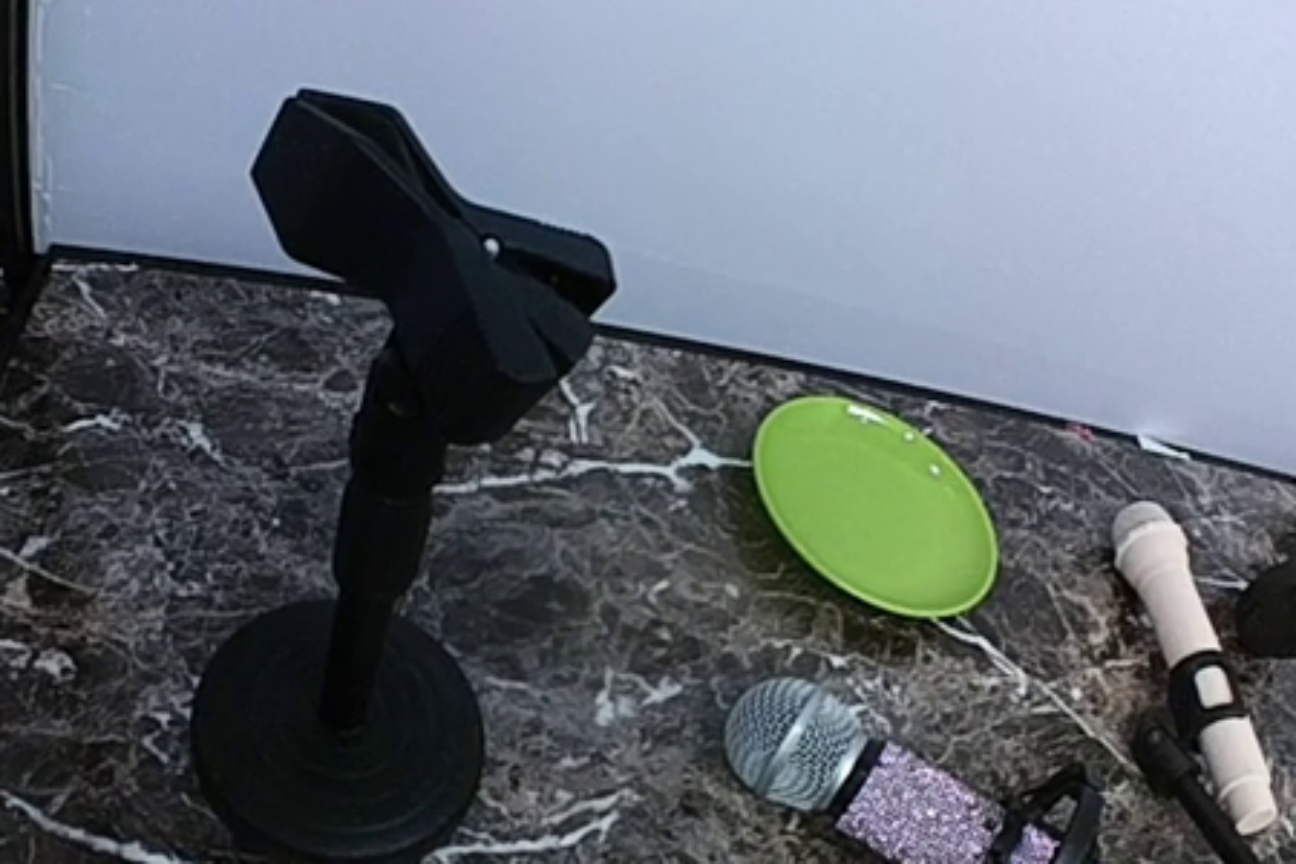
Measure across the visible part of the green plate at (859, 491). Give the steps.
Actual size: about 14.9 cm
Edges: (776, 409), (972, 605)
Size in the image = sqrt((972 - 776)^2 + (605 - 409)^2) = 277 px
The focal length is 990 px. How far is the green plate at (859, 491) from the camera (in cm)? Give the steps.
Depth = focal length * actual size / size in the image = 990 * 14.9 / 277 = 53.3 cm
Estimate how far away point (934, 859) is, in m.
0.346
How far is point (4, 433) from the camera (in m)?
0.379
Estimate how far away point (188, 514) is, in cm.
38.9
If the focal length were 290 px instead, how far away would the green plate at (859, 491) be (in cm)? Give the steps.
Depth = focal length * actual size / size in the image = 290 * 14.9 / 277 = 15.6 cm
